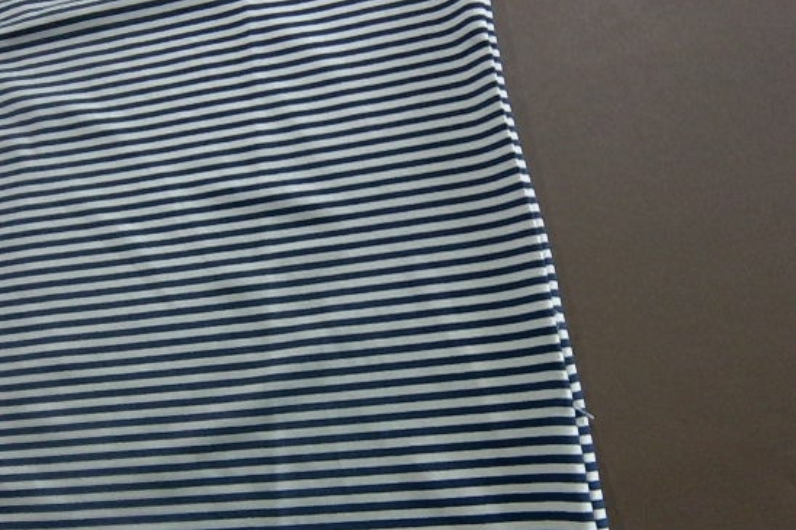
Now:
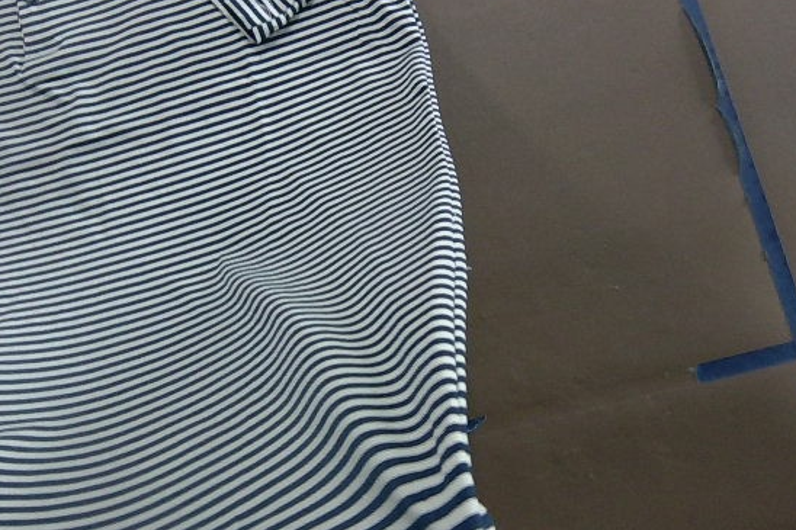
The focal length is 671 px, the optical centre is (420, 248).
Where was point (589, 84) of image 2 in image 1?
[786, 179]
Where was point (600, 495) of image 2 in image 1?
out of view
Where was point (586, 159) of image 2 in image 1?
[782, 297]
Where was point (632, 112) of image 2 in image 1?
out of view
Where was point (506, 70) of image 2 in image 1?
[652, 149]
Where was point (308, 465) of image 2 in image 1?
out of view
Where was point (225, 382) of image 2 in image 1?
out of view
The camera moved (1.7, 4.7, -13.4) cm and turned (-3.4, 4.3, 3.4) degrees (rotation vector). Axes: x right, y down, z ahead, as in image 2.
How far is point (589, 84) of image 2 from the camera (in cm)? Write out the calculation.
Same point in image 1: (786, 179)
Lens distortion: small
Without the rotation = (786, 179) rotated by (3.4, -4.3, -3.4) degrees = (720, 122)
Disparity in x = 720 - 589 = 131 px
Pixels from centre = 720 - 420 = 300 px
Depth = (focal length × move right - pixels from centre × move ahead) / disparity = (671 × 1.7 - 300 × (-13.4)) / 131 = (1140.7 - (-4020)) / 131 = 5160.7 / 131 = 39.4 cm
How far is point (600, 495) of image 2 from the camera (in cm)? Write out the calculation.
Same point in image 1: out of view, so can't triangulate
Estimated depth ≈ 35.3 cm
